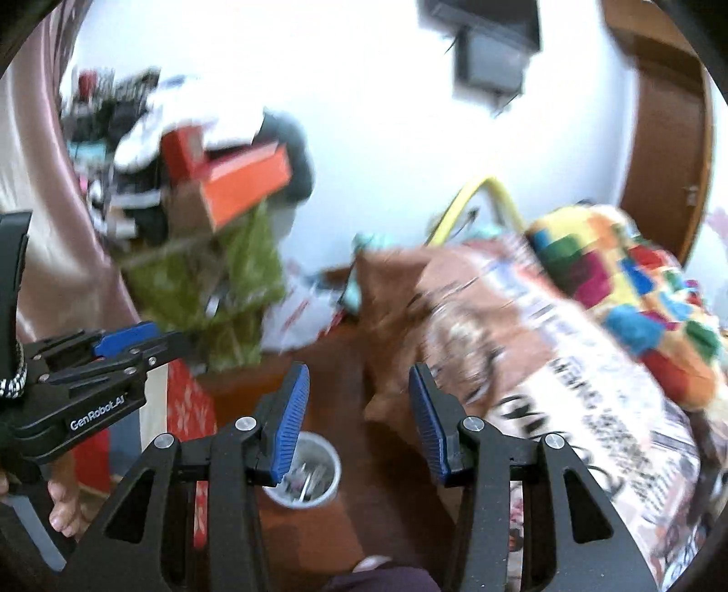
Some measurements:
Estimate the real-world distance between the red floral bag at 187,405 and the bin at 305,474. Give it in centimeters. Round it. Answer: around 38 cm
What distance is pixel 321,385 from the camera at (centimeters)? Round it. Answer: around 93 cm
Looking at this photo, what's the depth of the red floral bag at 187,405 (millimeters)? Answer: around 598 mm
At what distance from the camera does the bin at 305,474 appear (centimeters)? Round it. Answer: around 68 cm
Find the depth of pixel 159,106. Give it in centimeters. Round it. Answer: around 43 cm
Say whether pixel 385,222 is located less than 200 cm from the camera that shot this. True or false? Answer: true
